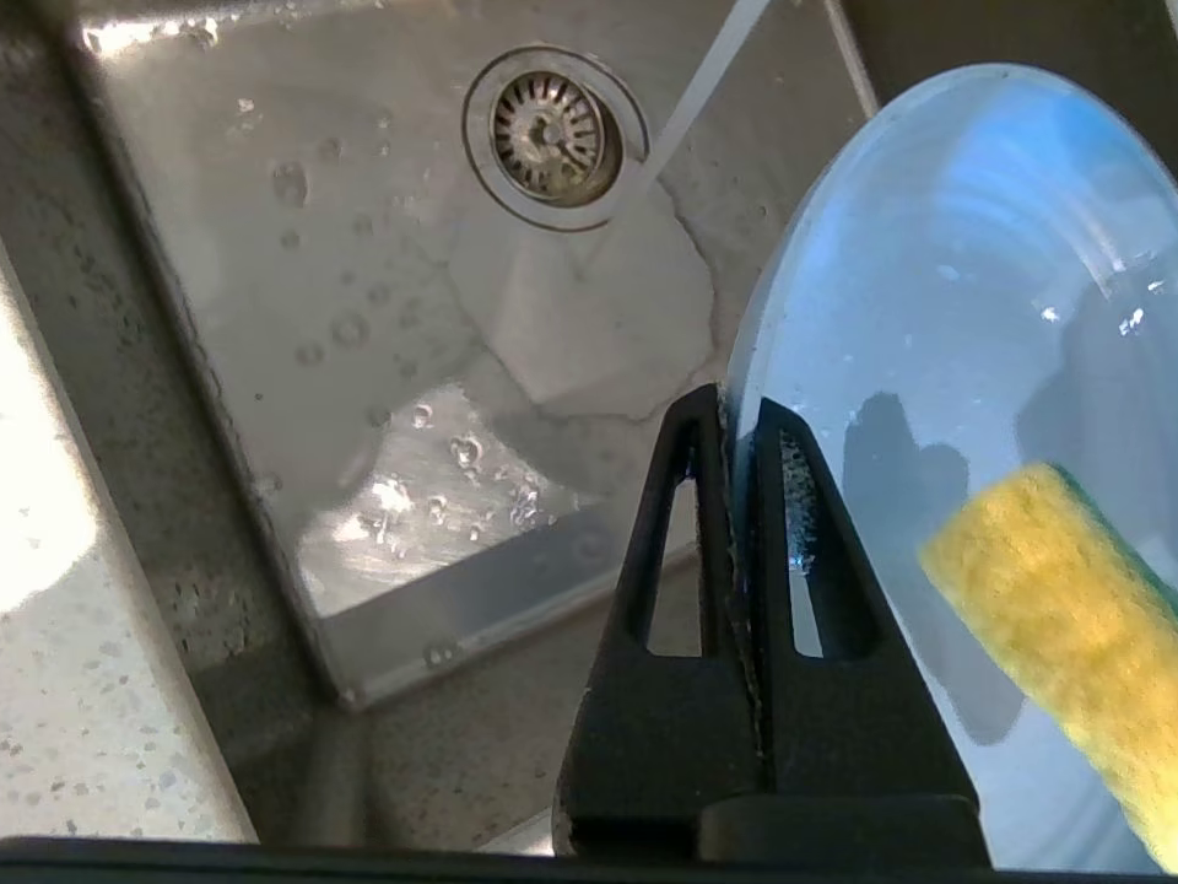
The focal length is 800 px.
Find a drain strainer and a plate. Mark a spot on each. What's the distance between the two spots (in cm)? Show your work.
Drain strainer: pixel (551, 120), depth: about 48.5 cm
Plate: pixel (987, 329), depth: about 19.0 cm
Offset in the image plane: about 22.2 cm
Depth offset = 48.5 - 19.0 = 29.5 cm
Total distance = sqrt(offset in the image plane^2 + depth offset^2) = sqrt(22.2^2 + 29.5^2) = 36.9 cm
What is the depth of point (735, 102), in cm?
52.8
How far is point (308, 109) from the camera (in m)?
0.430
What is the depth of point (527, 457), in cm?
45.2
